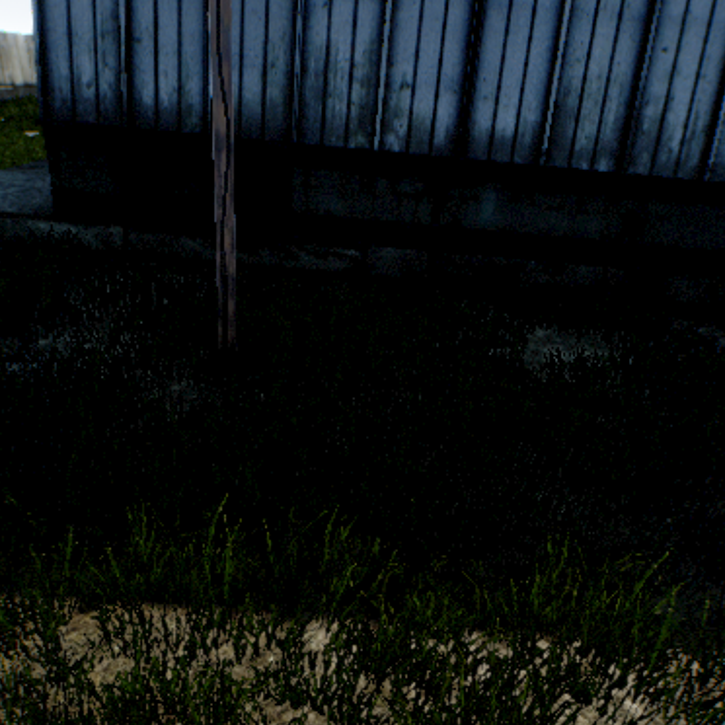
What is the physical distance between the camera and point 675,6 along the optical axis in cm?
1133

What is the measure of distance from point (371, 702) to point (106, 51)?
1149 centimetres

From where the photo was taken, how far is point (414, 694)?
3.66 metres

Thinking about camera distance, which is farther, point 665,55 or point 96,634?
point 665,55

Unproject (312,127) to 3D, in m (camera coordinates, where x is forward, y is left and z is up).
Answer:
(11.55, 0.88, 3.92)

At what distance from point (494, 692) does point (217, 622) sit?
1.73 metres

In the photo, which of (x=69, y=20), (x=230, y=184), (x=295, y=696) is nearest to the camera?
(x=295, y=696)

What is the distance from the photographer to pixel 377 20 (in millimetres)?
11308

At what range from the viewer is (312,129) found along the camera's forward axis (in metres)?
11.6

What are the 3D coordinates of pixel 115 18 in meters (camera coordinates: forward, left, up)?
(11.25, 4.10, 5.53)

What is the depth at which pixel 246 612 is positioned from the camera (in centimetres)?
416

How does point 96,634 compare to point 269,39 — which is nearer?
point 96,634

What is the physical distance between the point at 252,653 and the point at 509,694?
1613 mm

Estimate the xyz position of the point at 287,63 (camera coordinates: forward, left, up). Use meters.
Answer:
(11.39, 1.29, 4.88)

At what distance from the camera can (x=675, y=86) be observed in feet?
37.8

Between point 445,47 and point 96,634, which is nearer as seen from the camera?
point 96,634

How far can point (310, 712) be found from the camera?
137 inches

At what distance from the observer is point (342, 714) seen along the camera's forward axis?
2.98 metres

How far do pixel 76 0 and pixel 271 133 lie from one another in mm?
3688

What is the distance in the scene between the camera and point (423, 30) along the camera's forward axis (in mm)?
11341

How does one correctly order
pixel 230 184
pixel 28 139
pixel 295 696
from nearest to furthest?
pixel 295 696, pixel 230 184, pixel 28 139

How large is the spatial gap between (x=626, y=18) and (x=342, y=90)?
4791 millimetres

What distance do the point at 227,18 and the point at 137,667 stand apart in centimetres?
580
